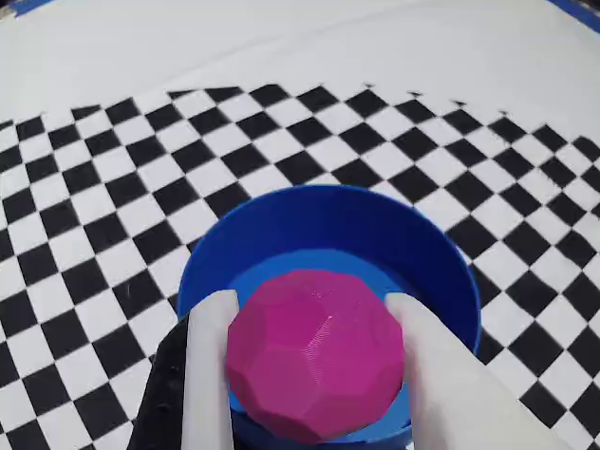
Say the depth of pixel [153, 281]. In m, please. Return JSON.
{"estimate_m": 0.217}
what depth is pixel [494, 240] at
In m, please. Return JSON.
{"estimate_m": 0.231}
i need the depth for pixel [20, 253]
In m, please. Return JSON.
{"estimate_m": 0.221}
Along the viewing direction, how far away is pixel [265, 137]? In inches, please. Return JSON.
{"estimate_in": 10.8}
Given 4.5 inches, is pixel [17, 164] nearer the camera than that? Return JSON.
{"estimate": false}
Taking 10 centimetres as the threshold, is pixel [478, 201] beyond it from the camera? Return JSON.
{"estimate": true}
